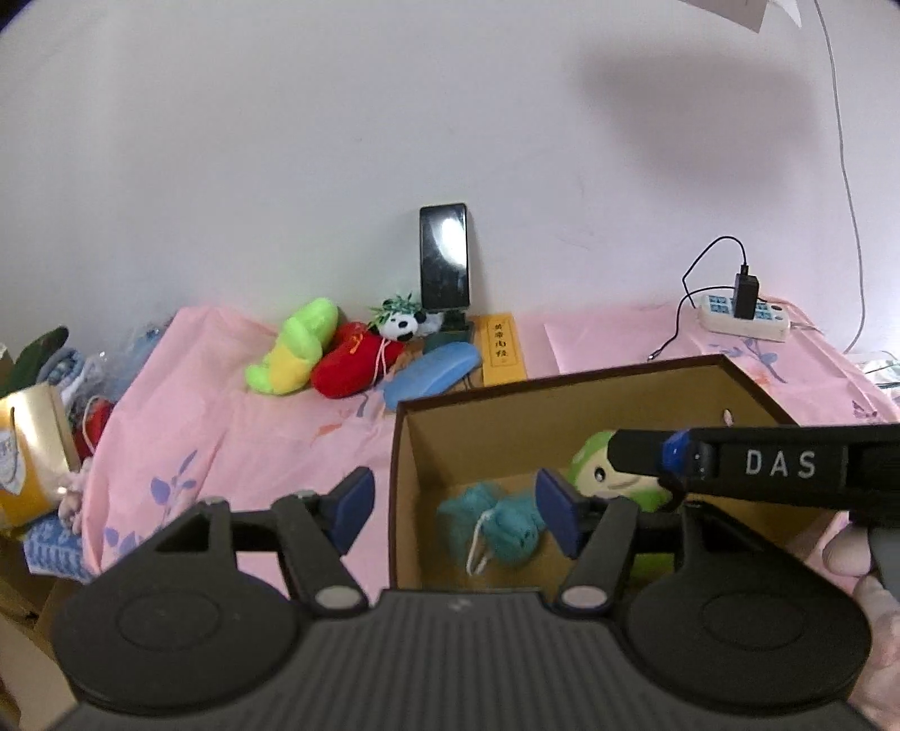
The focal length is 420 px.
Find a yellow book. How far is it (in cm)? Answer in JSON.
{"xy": [500, 348], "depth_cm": 58.6}
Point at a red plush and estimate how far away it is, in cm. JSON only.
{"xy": [354, 365], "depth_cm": 53.8}
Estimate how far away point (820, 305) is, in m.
0.649
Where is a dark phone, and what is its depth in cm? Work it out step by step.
Pixel: (444, 255)
Opposite edges: (420, 258), (469, 257)
Span in pixels = √((469 − 420)² + (258 − 257)²) = 49 px
Real span ≈ 7.0 cm
Distance from the camera = focal length × real span ÷ span in pixels = 420 × 7.0 ÷ 49 = 60.0 cm
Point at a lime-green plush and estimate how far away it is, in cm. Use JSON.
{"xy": [292, 353], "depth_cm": 52.4}
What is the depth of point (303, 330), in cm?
51.5
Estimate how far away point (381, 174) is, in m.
0.556
